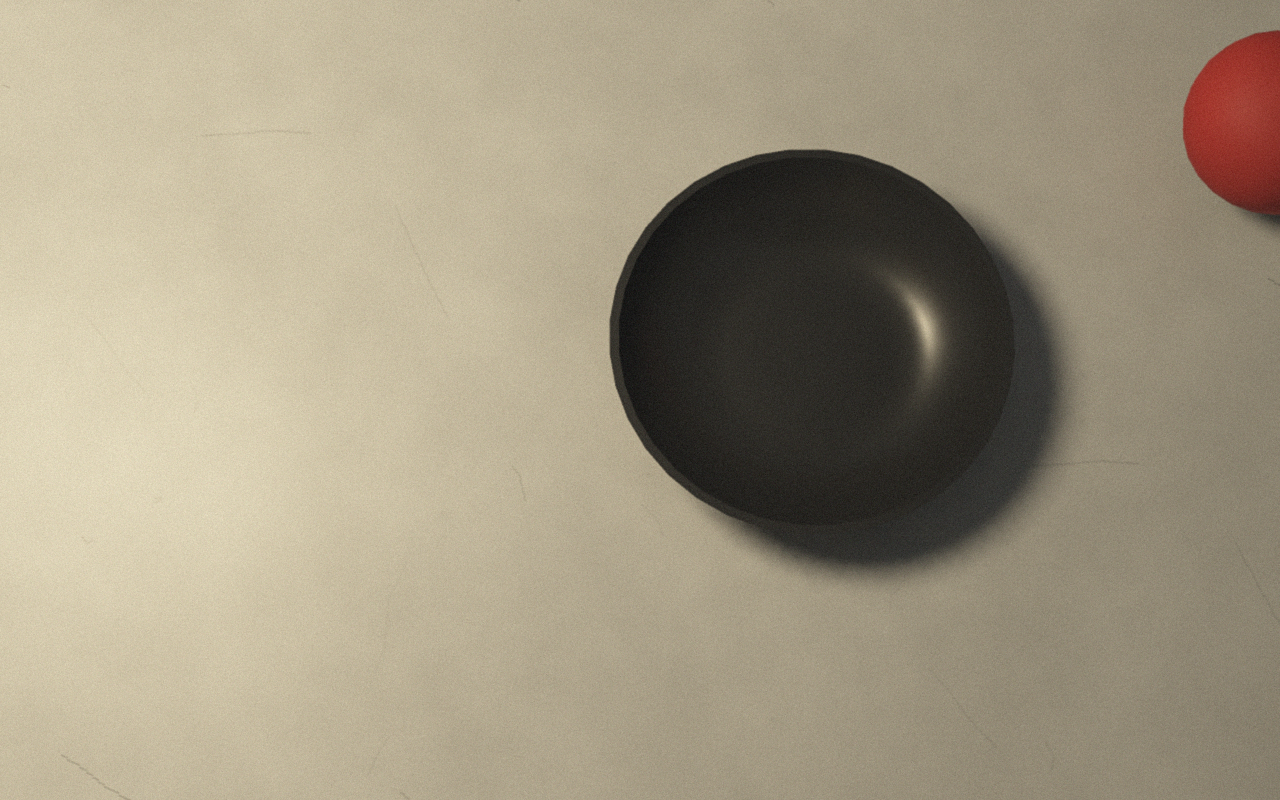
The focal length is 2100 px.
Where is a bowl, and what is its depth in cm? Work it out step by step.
Pixel: (811, 341)
Edge pixels: (609, 341), (1013, 341)
Size in the image = 1013 - 609 = 404 px
True size: about 12.9 cm
Distance from the camera = focal length * true size / size in the image = 2100 * 12.9 / 404 = 67.1 cm
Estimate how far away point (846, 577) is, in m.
0.676
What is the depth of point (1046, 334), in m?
0.699
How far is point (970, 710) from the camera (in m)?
0.664
